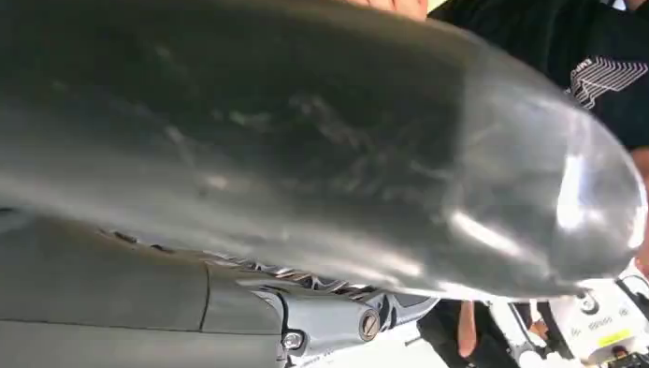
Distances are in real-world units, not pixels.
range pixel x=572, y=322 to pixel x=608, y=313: 11.8 centimeters
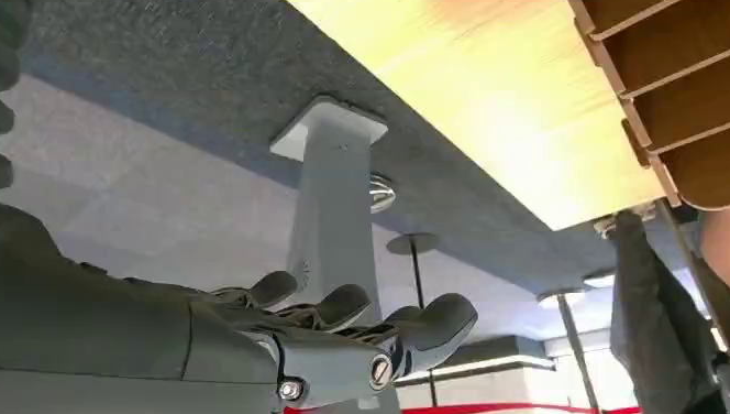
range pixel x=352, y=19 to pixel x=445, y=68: 7.5 centimeters
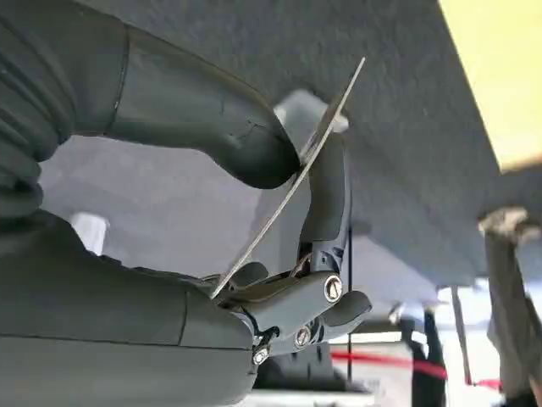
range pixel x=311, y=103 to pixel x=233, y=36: 36.2 centimeters
